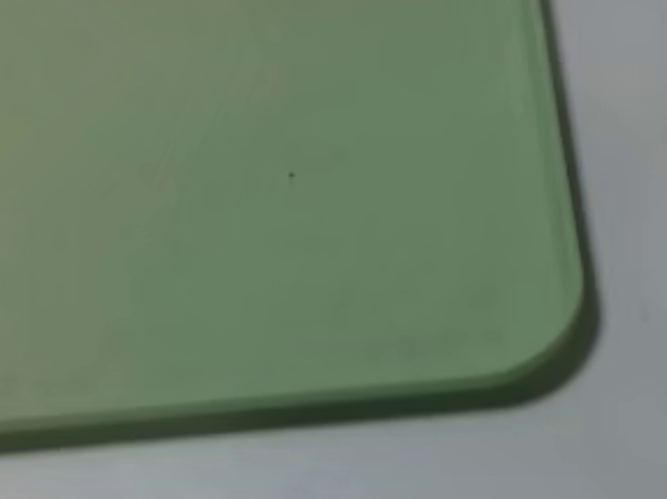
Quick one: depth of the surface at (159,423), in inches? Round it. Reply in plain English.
From the viewpoint of this photo, the surface at (159,423) is 16 in away.
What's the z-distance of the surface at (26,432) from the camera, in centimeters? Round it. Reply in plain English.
The surface at (26,432) sits 41 cm from the camera.
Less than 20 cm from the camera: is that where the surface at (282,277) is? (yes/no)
no
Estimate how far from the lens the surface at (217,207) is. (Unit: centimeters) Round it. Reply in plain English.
The z-distance from the camera to the surface at (217,207) is 45 cm.
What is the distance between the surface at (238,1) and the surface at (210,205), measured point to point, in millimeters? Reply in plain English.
The 3D distance between the surface at (238,1) and the surface at (210,205) comes to 89 mm.
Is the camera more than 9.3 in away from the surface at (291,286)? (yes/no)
yes
